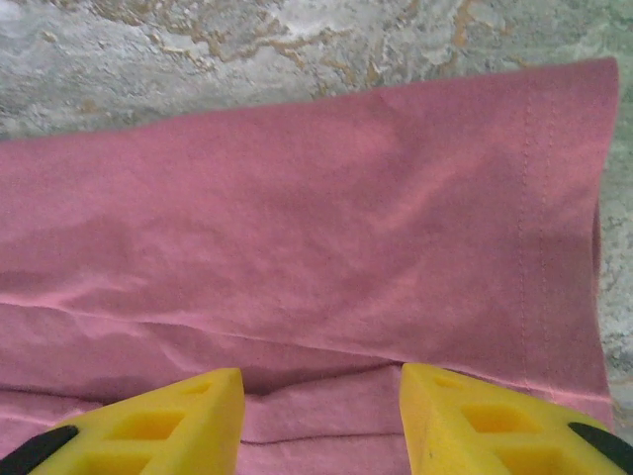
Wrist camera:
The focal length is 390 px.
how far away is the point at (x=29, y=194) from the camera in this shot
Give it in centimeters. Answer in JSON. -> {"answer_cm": 18.5}
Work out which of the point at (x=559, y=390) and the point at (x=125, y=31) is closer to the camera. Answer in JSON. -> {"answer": "point at (x=559, y=390)"}
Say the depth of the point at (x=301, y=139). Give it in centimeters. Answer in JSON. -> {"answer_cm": 14.9}
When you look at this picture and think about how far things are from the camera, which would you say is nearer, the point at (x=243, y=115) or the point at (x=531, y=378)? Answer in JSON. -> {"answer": "point at (x=531, y=378)"}
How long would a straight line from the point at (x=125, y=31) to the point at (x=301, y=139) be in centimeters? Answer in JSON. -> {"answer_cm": 9.6}
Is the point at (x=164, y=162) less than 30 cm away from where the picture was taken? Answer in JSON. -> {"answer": true}
